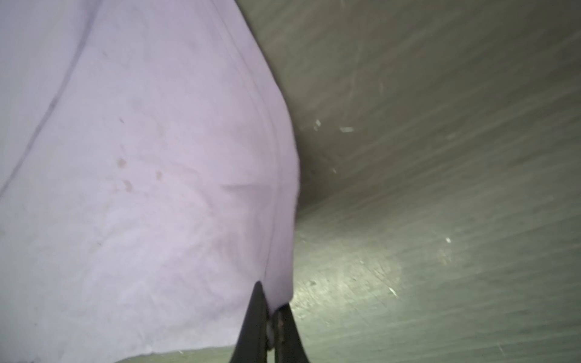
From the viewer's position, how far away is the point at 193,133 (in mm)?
150

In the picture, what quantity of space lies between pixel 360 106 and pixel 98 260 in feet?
0.907

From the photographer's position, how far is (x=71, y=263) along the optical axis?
0.750ft

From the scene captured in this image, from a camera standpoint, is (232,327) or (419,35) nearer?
(419,35)

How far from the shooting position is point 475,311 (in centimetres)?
11.3

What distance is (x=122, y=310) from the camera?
0.209 m

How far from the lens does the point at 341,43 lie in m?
0.115

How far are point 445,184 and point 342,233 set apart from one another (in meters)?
0.061

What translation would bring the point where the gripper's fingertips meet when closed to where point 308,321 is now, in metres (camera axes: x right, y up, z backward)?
(0.022, -0.043, -0.052)

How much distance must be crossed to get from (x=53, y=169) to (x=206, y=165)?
196 mm

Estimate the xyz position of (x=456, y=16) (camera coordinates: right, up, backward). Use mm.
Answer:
(85, 75, -98)

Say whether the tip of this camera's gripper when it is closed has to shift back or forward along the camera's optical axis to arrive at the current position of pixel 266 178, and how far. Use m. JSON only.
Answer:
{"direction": "forward", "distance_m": 0.045}

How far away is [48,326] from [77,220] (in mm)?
179

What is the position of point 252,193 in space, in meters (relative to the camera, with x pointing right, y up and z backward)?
(-0.019, -0.007, -0.143)

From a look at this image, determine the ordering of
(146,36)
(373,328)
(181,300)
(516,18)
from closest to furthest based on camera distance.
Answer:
(516,18), (373,328), (146,36), (181,300)

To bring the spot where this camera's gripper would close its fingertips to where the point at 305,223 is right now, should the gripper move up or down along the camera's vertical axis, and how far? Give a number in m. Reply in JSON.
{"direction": "up", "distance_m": 0.025}

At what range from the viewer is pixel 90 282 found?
0.221 metres

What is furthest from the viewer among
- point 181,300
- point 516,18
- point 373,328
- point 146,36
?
point 181,300

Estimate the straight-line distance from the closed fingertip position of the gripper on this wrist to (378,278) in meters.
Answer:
0.071

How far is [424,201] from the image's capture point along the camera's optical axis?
113mm

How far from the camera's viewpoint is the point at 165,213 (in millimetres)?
168

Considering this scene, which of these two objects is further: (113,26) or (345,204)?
(113,26)

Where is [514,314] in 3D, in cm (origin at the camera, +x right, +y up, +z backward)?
(12.4, -6.5, -10.7)

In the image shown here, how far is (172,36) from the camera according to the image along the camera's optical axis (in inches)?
5.76

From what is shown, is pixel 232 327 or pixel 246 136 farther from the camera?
pixel 232 327

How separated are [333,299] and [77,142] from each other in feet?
0.860

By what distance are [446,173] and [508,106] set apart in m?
0.037
